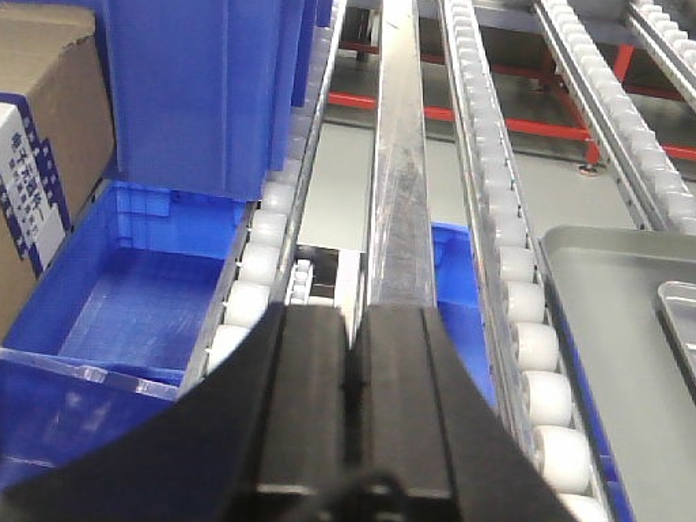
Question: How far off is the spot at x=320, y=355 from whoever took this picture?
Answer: 0.104 m

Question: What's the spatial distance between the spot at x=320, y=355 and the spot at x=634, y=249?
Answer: 0.421 m

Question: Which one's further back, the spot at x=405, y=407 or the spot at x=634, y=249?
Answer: the spot at x=634, y=249

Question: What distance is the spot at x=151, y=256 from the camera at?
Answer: 1.195 m

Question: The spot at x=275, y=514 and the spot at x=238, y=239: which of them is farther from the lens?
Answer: the spot at x=238, y=239

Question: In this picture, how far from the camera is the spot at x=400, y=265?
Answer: 0.411 m

